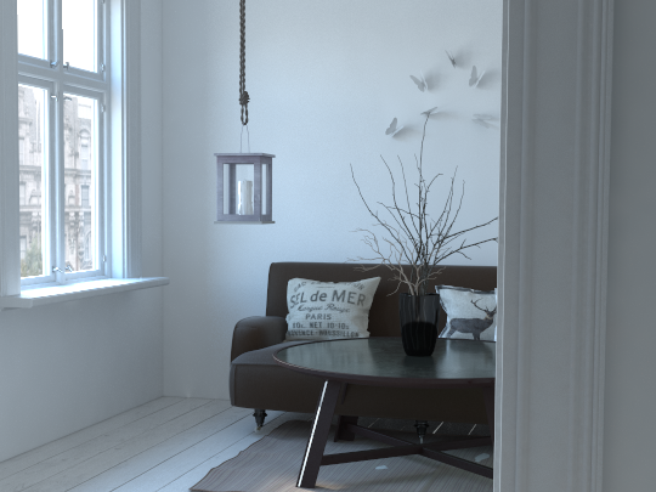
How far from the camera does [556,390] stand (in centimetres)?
187

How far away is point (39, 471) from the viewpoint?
4.58 metres

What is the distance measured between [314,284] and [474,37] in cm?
160

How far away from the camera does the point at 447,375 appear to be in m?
4.16

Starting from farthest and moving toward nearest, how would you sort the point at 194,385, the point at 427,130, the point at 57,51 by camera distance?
the point at 194,385, the point at 427,130, the point at 57,51

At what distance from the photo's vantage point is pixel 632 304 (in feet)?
6.18

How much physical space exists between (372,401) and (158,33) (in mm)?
2626

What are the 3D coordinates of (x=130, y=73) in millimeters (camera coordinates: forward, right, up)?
(5830, -1070, 933)

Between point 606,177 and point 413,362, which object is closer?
point 606,177

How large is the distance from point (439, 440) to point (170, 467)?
4.52 feet

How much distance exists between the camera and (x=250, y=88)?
20.5 ft

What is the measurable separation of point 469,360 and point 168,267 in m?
2.42

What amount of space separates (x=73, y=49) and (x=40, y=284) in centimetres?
126

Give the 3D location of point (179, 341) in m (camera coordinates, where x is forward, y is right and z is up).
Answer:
(6.41, -0.89, -0.58)

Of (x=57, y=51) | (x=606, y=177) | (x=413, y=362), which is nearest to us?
(x=606, y=177)

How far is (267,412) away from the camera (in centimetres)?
597

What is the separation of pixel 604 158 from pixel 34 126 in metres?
3.84

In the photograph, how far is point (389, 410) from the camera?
508cm

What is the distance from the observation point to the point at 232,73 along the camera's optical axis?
6264 millimetres

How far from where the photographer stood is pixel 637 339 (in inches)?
74.1

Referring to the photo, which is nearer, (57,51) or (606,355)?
(606,355)

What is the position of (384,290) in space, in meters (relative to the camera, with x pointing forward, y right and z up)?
(5.80, 0.30, -0.24)

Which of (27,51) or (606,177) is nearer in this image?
(606,177)
